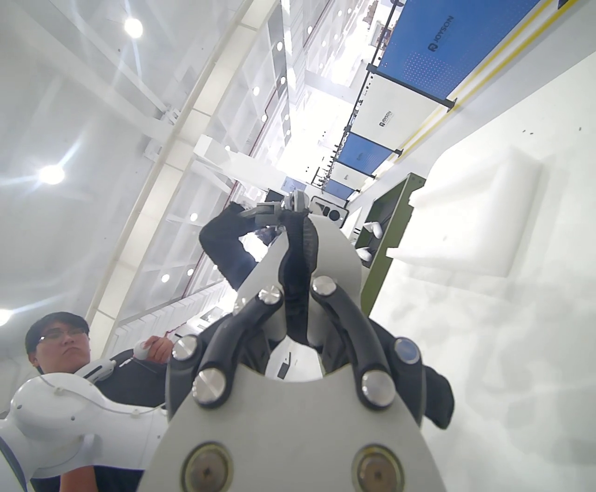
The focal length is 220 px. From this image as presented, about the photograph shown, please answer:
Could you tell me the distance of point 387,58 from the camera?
2.46 metres

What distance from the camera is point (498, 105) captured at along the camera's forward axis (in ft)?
5.85

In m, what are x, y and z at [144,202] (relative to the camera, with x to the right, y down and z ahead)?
(-2.909, -0.659, 4.138)

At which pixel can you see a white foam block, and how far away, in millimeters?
[489, 219], 258 millimeters

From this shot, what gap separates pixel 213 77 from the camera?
4566mm

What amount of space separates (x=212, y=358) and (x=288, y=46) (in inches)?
308.49

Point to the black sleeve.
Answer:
[223,242]

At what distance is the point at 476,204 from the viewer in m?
0.34

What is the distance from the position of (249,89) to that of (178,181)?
325.8cm

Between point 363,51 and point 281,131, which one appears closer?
point 363,51

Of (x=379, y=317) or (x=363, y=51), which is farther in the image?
(x=363, y=51)

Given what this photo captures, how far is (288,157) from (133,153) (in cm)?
441.2

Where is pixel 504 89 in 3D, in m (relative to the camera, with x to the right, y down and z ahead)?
(1.789, -1.276, 1.771)

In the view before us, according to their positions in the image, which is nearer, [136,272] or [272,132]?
[136,272]

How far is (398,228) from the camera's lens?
71.8cm

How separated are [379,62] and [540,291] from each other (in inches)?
128.80

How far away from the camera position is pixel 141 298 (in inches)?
195.37

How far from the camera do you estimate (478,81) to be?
7.300 feet

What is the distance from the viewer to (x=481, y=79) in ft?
7.18
